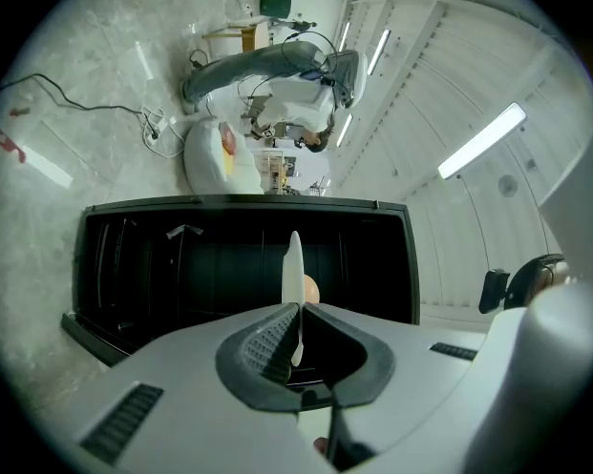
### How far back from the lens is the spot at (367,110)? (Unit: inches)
115.2 inches.

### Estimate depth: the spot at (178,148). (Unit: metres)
I'd say 0.651 metres.

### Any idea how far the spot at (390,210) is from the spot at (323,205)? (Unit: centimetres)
About 17.9 centimetres, straight-line.

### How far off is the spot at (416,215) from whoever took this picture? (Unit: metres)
Its depth is about 2.053 metres.

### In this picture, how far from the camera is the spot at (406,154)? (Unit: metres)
2.092 metres, roughly.

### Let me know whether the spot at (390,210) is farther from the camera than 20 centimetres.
yes

